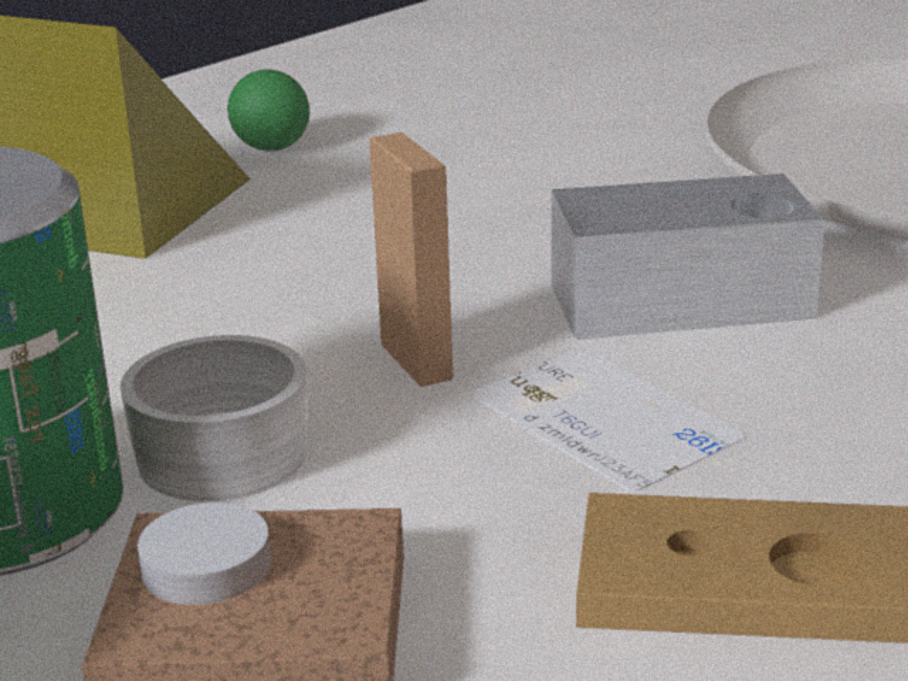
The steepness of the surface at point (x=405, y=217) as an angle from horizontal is 90°.
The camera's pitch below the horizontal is 27°.
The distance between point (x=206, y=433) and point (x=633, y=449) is 6 inches.
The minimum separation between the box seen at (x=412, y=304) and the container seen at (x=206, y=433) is 2 inches.
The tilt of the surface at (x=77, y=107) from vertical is 0°.
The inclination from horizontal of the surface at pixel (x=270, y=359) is 88°.
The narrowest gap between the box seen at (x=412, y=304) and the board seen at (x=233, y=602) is 4 inches.
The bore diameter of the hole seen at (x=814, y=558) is 1 inch.
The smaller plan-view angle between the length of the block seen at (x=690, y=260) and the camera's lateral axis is 8°.
